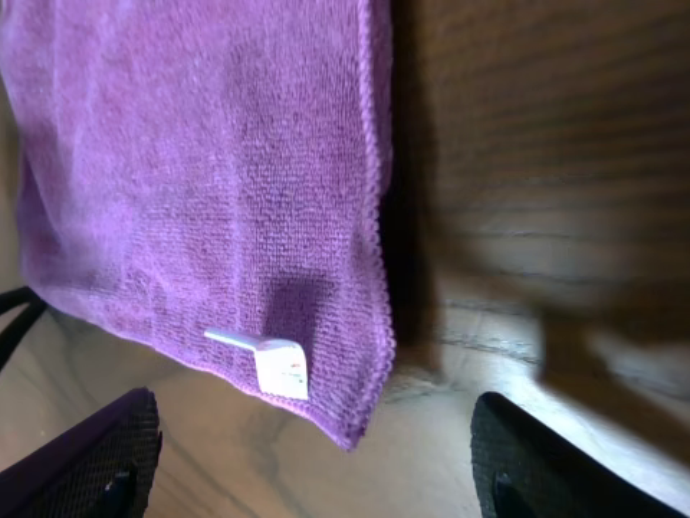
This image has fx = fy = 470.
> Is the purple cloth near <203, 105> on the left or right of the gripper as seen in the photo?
left
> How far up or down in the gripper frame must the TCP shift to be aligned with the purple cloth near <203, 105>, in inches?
up 2.0
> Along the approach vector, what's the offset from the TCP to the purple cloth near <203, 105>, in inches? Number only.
3.8
